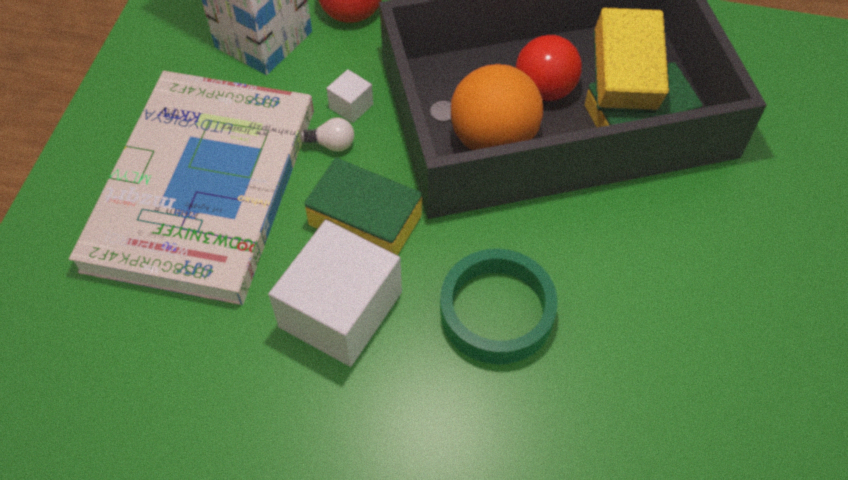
Input: Determine whether the sponge at pixel (x=365, y=205) is positioned at a distance of less than 41 centimetres from the camera. (yes/no)
Output: No.
Input: the coin at pixel (x=441, y=111) or the box at pixel (x=337, y=292) nearer to camera
Output: The box.
Input: depth from camera for the spot at (x=204, y=235)
In cm, please.
Output: 75.5 centimetres.
Input: Of the two, the spot at (x=58, y=439) and the spot at (x=241, y=104), which one is farther back?
Output: The spot at (x=241, y=104).
Input: Work out how far the coin at pixel (x=441, y=111) is from the sponge at pixel (x=365, y=205). In cm, please.
Output: 14.9 centimetres.
Input: What's the z-distance of the spot at (x=509, y=307) from the camera? In cm, please.
Output: 74.4 centimetres.
Input: Find the distance between the spot at (x=698, y=137) and the camera. In cm, please.
Output: 78.1 centimetres.
Input: How far is the spot at (x=757, y=422) from where the picture was taken? In cm, please.
Output: 68.9 centimetres.
